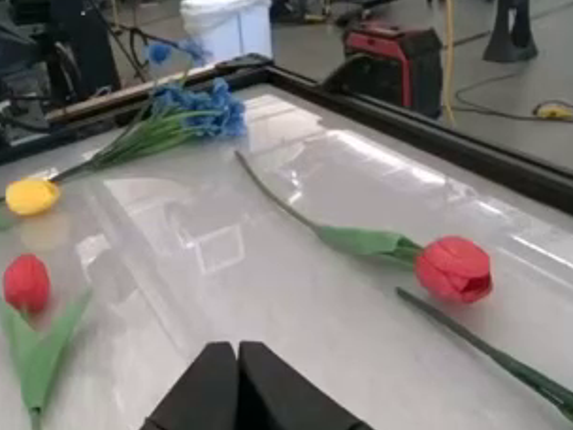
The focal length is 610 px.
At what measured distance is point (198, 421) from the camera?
70 mm

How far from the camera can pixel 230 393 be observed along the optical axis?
80mm

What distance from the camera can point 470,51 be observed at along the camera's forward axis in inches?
152.47

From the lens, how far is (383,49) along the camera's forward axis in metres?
2.932

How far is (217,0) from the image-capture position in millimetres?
3180

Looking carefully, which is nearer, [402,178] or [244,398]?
[244,398]

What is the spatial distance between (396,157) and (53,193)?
306 mm

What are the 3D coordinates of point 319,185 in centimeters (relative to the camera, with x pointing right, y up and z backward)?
(2.5, 2.3, -51.9)

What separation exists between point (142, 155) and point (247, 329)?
0.335 metres

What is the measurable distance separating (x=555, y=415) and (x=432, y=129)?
1.040 ft

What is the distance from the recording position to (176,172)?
1.920 ft

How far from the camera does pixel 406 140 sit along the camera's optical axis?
57.5 cm

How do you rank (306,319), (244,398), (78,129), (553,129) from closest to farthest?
(244,398)
(306,319)
(78,129)
(553,129)

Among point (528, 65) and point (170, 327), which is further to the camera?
point (528, 65)

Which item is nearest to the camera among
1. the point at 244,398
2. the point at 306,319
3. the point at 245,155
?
the point at 244,398

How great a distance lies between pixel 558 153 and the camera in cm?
259.1

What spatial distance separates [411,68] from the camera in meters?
2.856

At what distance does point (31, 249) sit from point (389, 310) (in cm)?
29.8

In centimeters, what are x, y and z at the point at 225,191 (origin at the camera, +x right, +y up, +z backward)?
(-5.5, 2.0, -53.3)

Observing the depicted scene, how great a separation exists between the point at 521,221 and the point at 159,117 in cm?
38.2

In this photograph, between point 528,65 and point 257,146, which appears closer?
point 257,146

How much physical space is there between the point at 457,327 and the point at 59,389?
0.222 metres

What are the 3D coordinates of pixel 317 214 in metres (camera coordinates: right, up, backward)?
(0.021, 0.000, -0.477)
